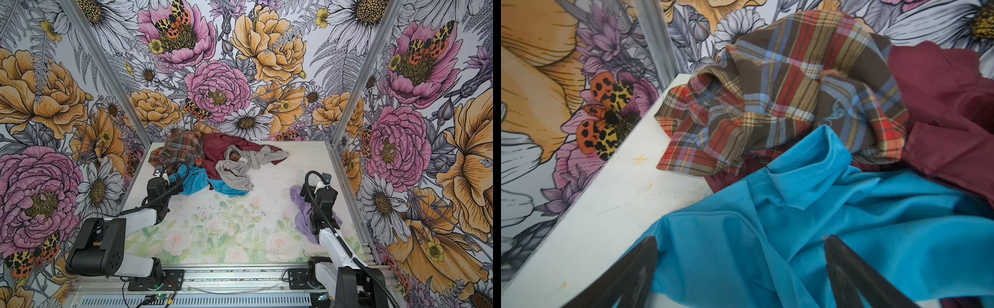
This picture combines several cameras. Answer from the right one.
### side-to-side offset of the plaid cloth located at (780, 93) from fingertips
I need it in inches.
right 1.8

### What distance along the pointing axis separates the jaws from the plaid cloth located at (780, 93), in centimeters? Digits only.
12.8

